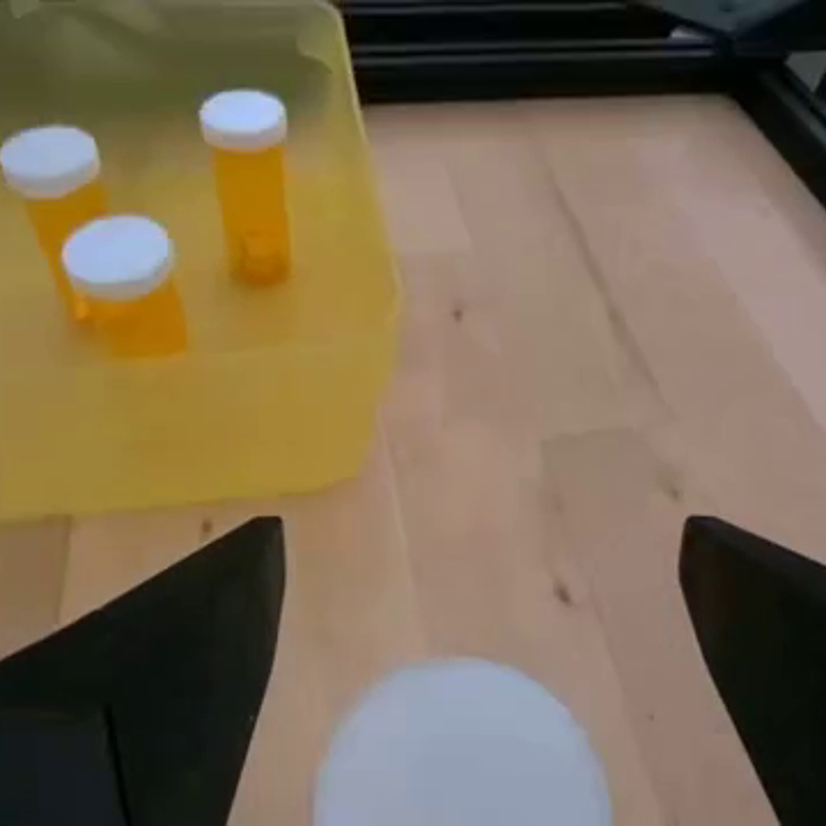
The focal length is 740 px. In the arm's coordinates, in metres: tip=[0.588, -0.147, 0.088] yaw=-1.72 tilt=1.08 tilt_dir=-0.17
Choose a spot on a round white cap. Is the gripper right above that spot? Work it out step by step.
Round white cap: pixel (460, 749)
Where the gripper would land: (441, 740)
Error right in the image ≈ -0.003 m
Error up in the image ≈ -0.023 m
Image right, in the arm's axes = (cos(yaw), sin(yaw)) = (cos(-1.72), sin(-1.72)) = (-0.149, -0.989)
Image up, in the arm's axes = (-sin(yaw), cos(yaw)) = (0.989, -0.149)
Move = error right · image right + error up · image up = -0.003 · (-0.149, -0.989) + (-0.023) · (0.989, -0.149) = (-0.022, 0.006) m
Target = tip + move = (0.588, -0.147) + (-0.022, 0.006) = (0.566, -0.141) m
Distance to move = √((-0.022)² + 0.006²) = 0.023 m
Lined up (within 0.02 m)? 0.023 ≥ 0.02, so no
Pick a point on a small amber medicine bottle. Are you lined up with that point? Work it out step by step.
Small amber medicine bottle: pixel (246, 122)
Where the gripper would land: (441, 740)
Error right in the image ≈ -0.061 m
Error up in the image ≈ 0.158 m
Image right, in the arm's axes = (cos(yaw), sin(yaw)) = (cos(-1.72), sin(-1.72)) = (-0.149, -0.989)
Image up, in the arm's axes = (-sin(yaw), cos(yaw)) = (0.989, -0.149)
Move = error right · image right + error up · image up = -0.061 · (-0.149, -0.989) + 0.158 · (0.989, -0.149) = (0.165, 0.037) m
Target = tip + move = (0.588, -0.147) + (0.165, 0.037) = (0.753, -0.110) m
Distance to move = √(0.165² + 0.037²) = 0.169 m
Lined up (within 0.02 m)? 0.169 ≥ 0.02, so no
